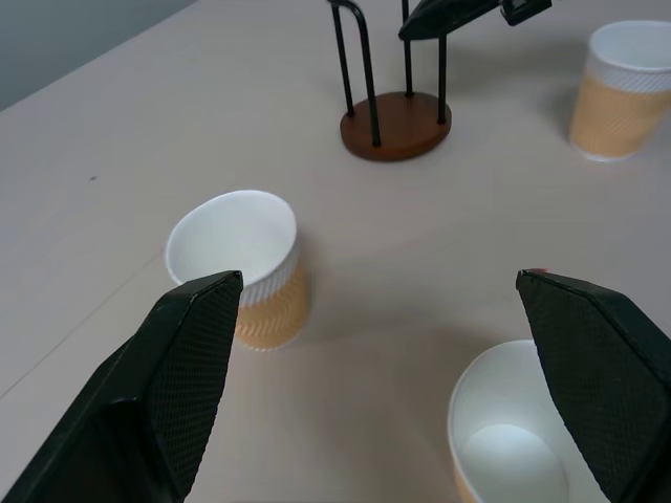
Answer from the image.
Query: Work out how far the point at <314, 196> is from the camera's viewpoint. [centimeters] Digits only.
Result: 35.2
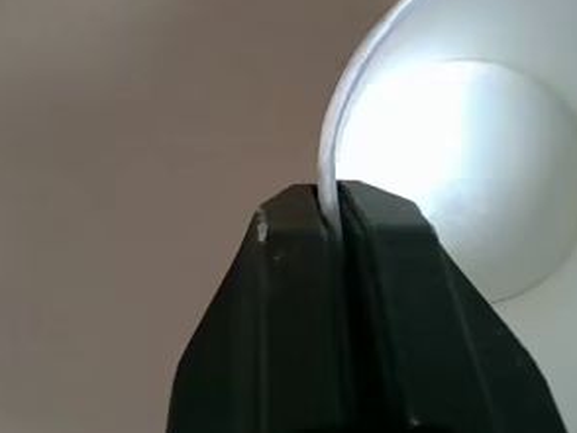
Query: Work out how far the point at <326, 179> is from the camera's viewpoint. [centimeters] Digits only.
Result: 8.9
